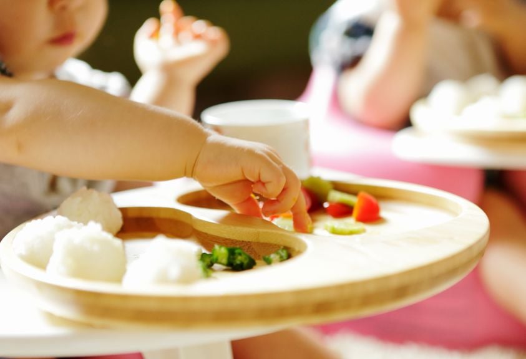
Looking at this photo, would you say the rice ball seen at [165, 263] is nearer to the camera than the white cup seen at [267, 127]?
yep
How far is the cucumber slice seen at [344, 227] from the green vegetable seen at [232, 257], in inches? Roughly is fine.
4 in
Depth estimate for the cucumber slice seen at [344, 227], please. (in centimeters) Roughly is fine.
65 cm
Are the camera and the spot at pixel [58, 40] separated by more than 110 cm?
nope
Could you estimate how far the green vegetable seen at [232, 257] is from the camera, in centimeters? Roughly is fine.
56 cm
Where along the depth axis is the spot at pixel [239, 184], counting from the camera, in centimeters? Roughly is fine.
60 cm
